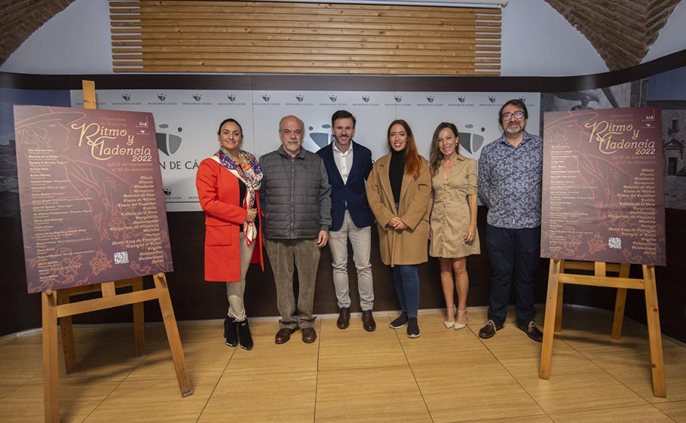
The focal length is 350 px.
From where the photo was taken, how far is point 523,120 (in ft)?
9.41

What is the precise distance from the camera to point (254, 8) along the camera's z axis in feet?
11.4

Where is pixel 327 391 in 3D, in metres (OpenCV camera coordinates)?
(-0.10, 1.20, 2.35)

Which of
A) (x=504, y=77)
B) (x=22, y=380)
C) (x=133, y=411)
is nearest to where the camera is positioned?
(x=133, y=411)

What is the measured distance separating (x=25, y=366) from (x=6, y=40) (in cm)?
291

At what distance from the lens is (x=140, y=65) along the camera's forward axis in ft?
11.4

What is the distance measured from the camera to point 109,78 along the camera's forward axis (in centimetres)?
338

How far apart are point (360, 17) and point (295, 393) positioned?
11.2 ft

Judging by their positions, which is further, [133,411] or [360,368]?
[360,368]

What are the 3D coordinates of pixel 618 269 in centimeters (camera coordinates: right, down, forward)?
(226, 47, 290)

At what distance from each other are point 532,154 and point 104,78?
3922 millimetres

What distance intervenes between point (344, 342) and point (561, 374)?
5.34ft

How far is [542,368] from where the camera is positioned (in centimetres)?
243

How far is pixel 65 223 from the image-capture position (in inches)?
80.0

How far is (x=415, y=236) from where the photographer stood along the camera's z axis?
303 cm

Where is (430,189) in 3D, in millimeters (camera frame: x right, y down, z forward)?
(755, -187, 3049)

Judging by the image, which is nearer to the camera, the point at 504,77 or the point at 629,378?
the point at 629,378

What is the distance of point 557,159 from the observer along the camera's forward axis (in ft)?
8.10

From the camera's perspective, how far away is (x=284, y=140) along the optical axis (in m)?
2.95

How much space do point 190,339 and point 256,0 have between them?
3269 millimetres

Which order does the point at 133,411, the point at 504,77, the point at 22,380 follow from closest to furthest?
1. the point at 133,411
2. the point at 22,380
3. the point at 504,77

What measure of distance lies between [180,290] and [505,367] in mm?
2970

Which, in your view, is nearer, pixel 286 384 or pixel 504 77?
pixel 286 384
